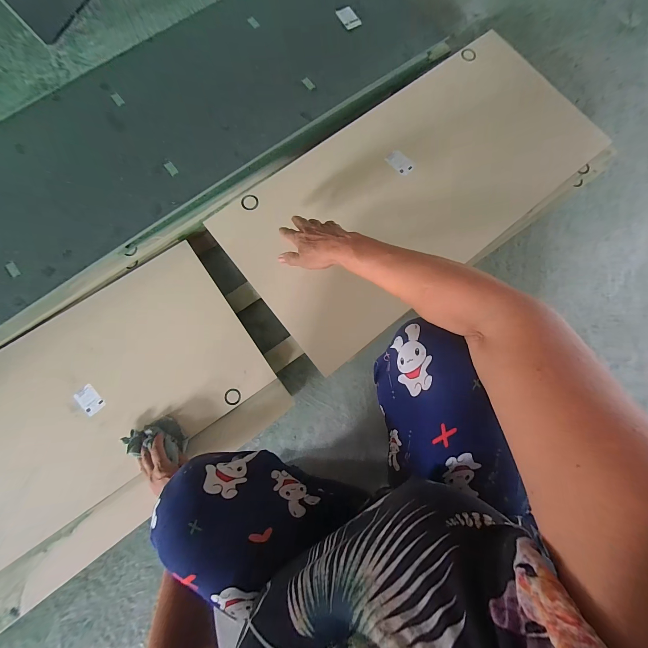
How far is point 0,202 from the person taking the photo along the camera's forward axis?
0.528 meters

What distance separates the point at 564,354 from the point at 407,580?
0.642 feet

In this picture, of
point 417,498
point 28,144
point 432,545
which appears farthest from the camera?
point 28,144

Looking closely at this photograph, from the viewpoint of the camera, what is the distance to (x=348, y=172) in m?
0.565

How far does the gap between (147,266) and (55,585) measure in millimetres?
625

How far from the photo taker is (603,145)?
0.590m

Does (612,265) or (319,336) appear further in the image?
(612,265)

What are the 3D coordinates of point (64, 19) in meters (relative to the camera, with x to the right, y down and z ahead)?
(-0.655, -0.769, 0.703)

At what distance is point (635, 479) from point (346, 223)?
0.505 meters

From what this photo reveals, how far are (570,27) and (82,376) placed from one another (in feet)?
5.135

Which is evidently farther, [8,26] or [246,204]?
[8,26]

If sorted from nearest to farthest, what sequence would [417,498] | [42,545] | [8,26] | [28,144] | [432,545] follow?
[432,545]
[417,498]
[42,545]
[28,144]
[8,26]

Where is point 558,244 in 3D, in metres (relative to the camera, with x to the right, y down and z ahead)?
(0.612, -0.207, 0.726)

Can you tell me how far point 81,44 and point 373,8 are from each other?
28.99 inches

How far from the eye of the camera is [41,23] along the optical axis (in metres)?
0.673

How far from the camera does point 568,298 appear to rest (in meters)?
0.706

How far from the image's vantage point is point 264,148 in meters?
0.595

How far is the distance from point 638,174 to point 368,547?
1.149 m

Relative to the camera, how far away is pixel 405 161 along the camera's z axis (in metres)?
0.575

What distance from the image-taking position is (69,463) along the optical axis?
53.3cm

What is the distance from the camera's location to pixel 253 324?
0.639 metres

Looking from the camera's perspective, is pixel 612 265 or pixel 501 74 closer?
pixel 501 74

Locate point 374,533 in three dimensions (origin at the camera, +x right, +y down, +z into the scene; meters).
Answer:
(0.044, 0.181, 0.240)
